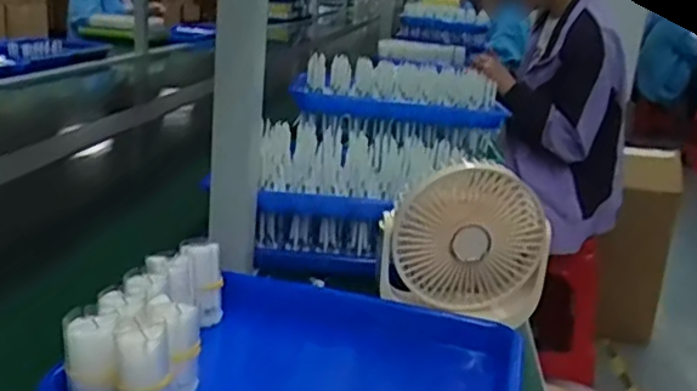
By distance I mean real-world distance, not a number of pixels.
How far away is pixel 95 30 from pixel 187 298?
2.208 m

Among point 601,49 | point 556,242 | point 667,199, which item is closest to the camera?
point 601,49

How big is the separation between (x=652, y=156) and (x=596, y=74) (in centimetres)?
125.2

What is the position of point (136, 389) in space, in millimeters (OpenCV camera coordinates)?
(-142, 130, 479)

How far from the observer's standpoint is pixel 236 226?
2.312 ft

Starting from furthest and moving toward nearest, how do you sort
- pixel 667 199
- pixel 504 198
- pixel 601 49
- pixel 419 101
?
pixel 667 199
pixel 601 49
pixel 419 101
pixel 504 198

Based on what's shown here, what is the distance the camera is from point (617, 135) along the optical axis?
55.14 inches

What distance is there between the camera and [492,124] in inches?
38.89

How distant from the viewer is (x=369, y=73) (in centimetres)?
105.9

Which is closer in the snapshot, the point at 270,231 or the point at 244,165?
the point at 244,165

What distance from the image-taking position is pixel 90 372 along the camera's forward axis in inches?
18.99

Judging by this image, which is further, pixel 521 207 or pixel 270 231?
pixel 270 231

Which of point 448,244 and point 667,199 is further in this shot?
point 667,199

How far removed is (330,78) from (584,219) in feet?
2.775

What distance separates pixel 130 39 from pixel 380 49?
3.071 feet

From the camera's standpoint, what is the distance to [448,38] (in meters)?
2.010

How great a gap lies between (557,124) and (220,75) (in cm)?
97.9

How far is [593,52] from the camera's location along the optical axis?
133.0 centimetres

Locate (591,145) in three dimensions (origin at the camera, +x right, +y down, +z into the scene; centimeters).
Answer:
(50.2, -10.4, 147.2)

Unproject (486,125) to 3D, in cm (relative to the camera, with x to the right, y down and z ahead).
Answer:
(18.8, -9.5, 97.3)

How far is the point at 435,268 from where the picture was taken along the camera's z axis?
69.5 cm

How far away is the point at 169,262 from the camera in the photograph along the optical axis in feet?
1.933

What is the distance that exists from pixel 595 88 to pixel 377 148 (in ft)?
2.111
